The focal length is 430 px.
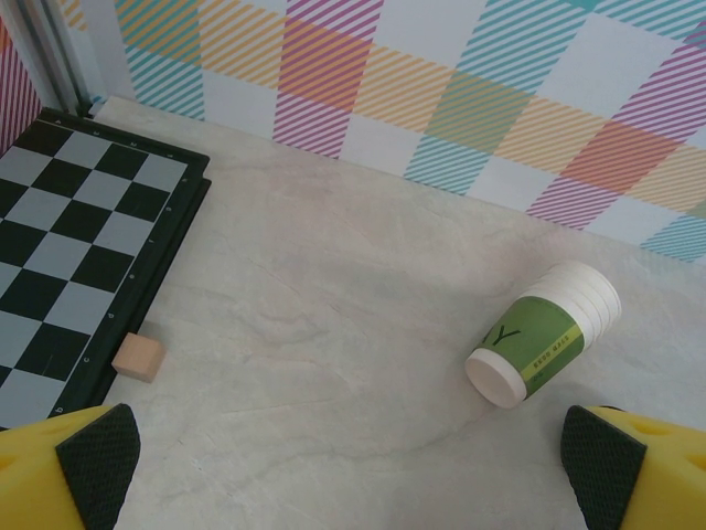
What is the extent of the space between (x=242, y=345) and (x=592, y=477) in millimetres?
367

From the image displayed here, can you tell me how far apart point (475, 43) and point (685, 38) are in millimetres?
177

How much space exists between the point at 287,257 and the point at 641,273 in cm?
47.9

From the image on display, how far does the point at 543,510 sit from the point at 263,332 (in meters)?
0.31

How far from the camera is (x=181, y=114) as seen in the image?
54.5 cm

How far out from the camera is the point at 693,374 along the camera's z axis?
20.39 inches

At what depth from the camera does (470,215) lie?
1.859ft

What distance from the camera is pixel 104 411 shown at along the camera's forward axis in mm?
85

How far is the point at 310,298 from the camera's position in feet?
1.50

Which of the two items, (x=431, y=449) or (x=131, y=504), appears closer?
(x=131, y=504)

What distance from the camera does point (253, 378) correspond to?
1.324ft

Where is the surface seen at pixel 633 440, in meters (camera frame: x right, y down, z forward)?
(0.049, 0.030, 0.073)

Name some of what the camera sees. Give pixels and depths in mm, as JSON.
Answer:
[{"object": "small wooden block", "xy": [139, 358], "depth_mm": 361}, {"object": "chessboard", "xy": [77, 254], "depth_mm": 383}]

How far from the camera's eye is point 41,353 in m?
0.34

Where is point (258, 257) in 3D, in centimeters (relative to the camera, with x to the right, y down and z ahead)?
(-9.5, -0.9, 46.8)

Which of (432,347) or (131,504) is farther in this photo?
(432,347)

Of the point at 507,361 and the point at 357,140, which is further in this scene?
the point at 357,140

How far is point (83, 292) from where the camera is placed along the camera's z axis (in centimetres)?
36.8
